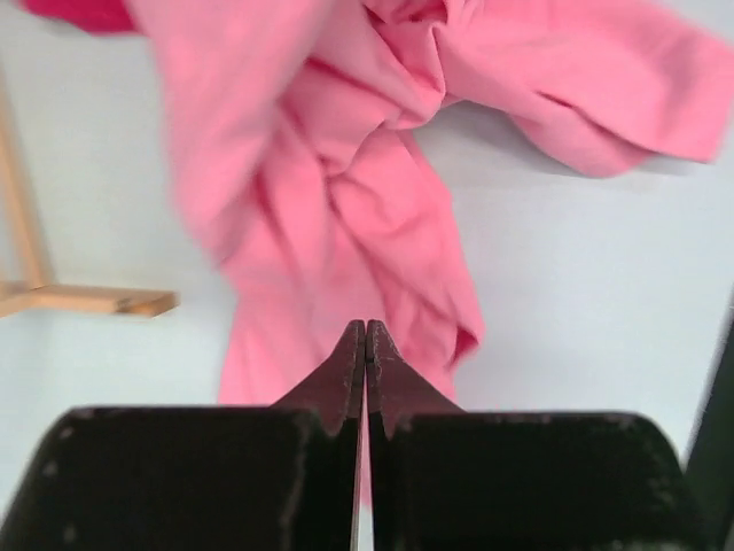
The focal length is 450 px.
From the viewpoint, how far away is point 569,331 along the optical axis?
0.811 feet

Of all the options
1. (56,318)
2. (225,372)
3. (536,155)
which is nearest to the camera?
(536,155)

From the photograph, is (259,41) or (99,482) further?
(259,41)

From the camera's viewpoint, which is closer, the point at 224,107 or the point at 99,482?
the point at 99,482

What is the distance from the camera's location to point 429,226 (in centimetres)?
23.2

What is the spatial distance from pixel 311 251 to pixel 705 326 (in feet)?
0.667

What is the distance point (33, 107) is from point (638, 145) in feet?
1.318

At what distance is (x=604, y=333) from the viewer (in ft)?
0.792

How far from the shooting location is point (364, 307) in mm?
241

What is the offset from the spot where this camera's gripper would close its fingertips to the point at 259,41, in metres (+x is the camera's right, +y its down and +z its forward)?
(-0.036, -0.099, 0.003)

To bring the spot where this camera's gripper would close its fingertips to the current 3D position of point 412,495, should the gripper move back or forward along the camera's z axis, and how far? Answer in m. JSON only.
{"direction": "back", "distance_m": 0.117}

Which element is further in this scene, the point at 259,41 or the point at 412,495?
the point at 259,41

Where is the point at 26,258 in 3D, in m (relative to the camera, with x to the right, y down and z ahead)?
(-0.275, -0.016, 0.354)

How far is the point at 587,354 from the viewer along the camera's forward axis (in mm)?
247

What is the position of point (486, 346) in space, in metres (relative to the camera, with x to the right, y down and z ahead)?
(0.069, 0.040, 0.265)

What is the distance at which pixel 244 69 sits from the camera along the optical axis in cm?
15.8

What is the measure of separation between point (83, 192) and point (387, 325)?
0.862 feet

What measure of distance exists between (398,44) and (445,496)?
20.6cm

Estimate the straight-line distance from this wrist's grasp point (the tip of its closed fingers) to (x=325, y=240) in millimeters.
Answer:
86

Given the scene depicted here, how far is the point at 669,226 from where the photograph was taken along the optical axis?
21.8 cm

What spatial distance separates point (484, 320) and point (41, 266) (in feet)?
1.161

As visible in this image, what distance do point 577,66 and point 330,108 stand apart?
0.113m

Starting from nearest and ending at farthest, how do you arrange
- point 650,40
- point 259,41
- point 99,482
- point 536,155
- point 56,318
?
point 99,482 → point 259,41 → point 650,40 → point 536,155 → point 56,318

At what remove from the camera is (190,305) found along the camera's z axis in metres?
0.333

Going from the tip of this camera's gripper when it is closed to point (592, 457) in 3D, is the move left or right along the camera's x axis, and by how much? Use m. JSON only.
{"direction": "right", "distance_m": 0.018}

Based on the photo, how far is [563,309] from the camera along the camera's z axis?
245mm

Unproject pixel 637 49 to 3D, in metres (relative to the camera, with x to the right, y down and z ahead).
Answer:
(0.116, -0.100, 0.193)
